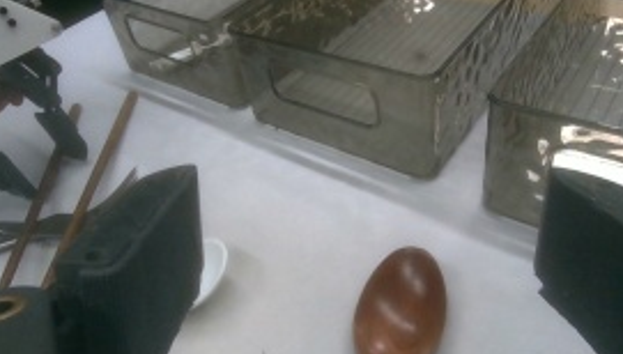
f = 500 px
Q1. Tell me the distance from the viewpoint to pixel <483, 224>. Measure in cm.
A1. The depth is 28 centimetres.

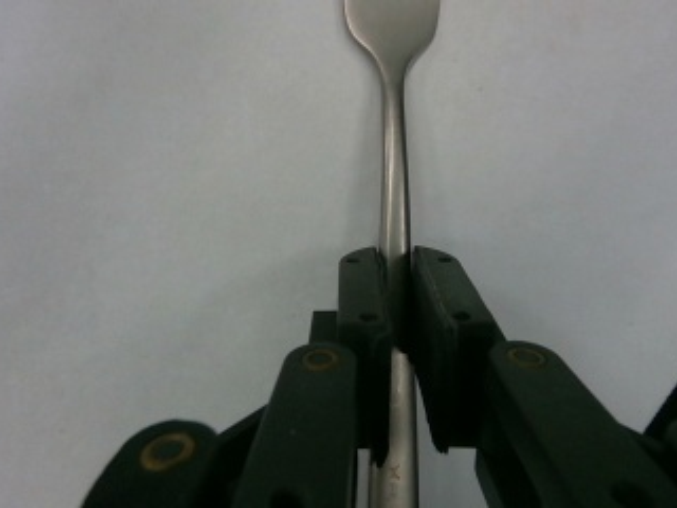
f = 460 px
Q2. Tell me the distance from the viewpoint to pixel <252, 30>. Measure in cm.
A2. The depth is 11 centimetres.

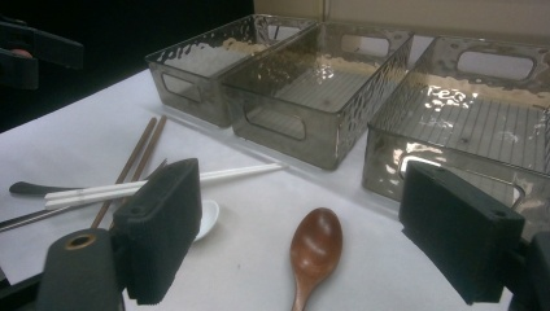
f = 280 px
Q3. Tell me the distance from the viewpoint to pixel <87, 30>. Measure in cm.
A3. The depth is 57 centimetres.

